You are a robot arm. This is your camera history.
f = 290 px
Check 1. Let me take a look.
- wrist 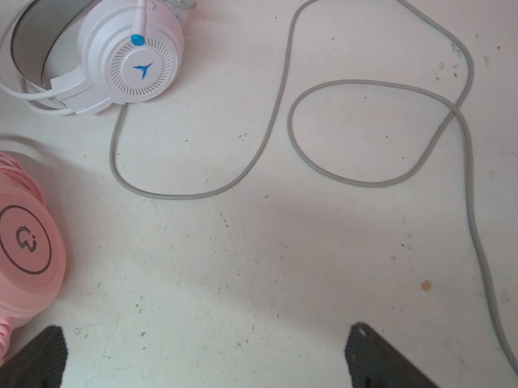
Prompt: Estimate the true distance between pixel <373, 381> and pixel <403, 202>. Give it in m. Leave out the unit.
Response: 0.21

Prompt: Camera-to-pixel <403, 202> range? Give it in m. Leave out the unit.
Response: 0.27

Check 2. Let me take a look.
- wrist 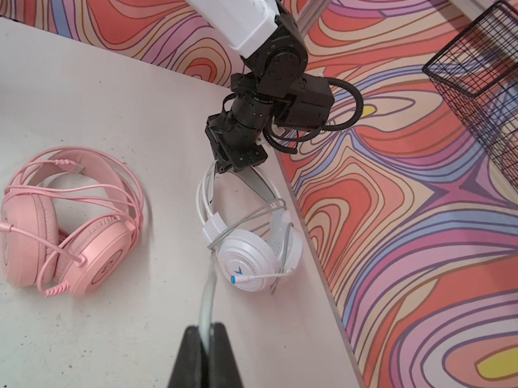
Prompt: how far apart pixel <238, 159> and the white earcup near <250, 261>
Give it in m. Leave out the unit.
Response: 0.15

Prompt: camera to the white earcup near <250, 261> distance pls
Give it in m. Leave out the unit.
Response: 0.43

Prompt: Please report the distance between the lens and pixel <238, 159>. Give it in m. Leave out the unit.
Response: 0.46

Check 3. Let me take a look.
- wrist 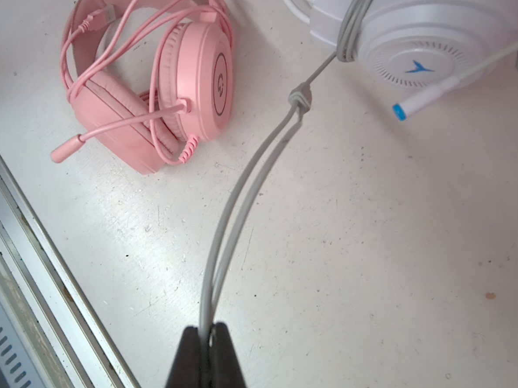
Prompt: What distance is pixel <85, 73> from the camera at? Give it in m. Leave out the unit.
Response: 0.23

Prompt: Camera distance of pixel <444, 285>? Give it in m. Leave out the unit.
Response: 0.31

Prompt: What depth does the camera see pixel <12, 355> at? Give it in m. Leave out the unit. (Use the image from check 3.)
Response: 0.31

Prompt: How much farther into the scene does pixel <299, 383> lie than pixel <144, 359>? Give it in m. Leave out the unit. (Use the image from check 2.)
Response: 0.13

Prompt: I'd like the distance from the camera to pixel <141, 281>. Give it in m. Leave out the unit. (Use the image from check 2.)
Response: 0.43

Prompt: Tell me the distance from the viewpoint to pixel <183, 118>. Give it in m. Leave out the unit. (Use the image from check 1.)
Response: 0.29

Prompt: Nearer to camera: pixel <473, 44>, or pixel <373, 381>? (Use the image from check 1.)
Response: pixel <373, 381>

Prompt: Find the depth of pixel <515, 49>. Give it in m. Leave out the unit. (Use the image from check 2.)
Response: 0.47

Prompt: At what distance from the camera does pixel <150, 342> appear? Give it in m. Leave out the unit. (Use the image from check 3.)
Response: 0.31

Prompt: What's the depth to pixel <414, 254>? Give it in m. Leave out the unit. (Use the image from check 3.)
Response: 0.31

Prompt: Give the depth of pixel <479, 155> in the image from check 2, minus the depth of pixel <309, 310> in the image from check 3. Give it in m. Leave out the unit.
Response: 0.23

